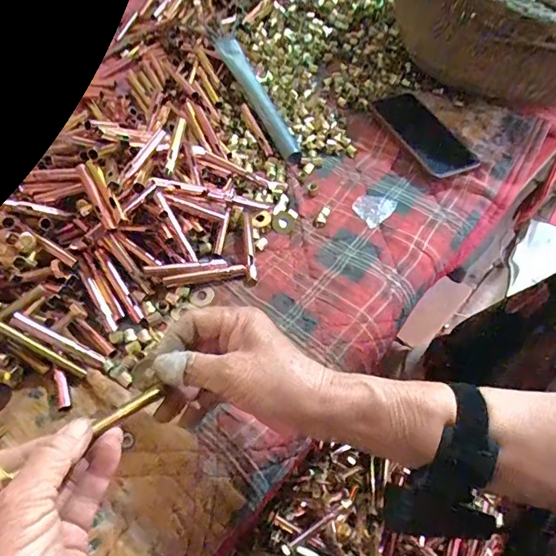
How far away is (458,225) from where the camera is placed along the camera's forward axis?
0.519m

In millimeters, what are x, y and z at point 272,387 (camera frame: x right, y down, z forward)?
(-3, 69, 280)

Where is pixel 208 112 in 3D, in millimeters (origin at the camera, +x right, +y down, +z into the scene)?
(-91, -217, 583)

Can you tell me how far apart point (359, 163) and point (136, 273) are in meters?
0.313

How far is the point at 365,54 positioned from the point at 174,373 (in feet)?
1.939

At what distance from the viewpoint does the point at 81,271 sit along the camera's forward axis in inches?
17.03

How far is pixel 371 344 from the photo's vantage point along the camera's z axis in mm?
436

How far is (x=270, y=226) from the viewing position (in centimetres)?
50.1

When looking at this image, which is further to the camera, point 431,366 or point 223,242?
point 431,366

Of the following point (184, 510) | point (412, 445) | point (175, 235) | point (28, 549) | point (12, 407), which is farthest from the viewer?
point (175, 235)

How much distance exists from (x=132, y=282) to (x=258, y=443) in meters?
0.203

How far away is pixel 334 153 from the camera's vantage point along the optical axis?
0.585 meters

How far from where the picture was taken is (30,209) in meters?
0.412

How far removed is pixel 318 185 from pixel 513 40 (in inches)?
10.15

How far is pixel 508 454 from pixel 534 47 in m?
0.431

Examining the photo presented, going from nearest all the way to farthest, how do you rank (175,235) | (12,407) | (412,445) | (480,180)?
(412,445), (12,407), (175,235), (480,180)

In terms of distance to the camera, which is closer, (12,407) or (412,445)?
(412,445)

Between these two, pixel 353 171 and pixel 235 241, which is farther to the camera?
pixel 353 171

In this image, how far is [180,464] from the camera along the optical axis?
35.2cm

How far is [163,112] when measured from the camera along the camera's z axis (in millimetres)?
567

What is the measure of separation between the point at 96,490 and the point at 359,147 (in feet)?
1.608

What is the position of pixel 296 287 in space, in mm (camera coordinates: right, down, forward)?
(19, 9, 460)

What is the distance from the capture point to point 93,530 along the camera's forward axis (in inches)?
12.70
